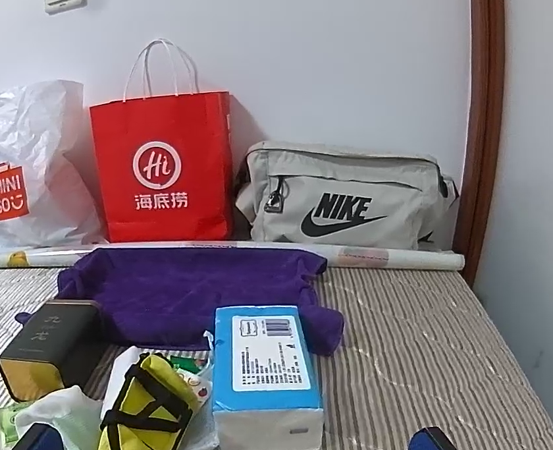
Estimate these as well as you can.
**Would the surface at column 7, row 321 be more than 900 millimeters from the camera in this shot? (Y/N)**
N

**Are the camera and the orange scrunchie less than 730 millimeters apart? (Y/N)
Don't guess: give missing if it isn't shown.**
missing

**Is the surface at column 212, row 330 nearer the camera than the surface at column 319, row 430, or is it the reverse?**
The surface at column 319, row 430

**depth of the blue-white tissue pack
Don't guess: give missing if it isn't shown.**
327 millimeters

